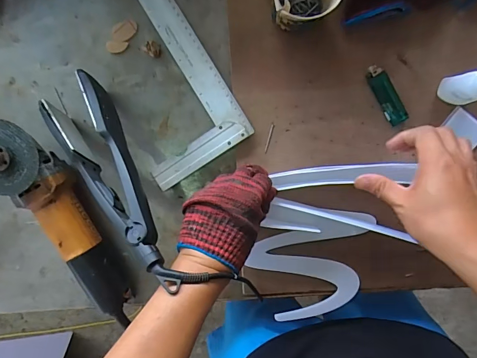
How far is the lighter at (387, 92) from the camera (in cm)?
48.1
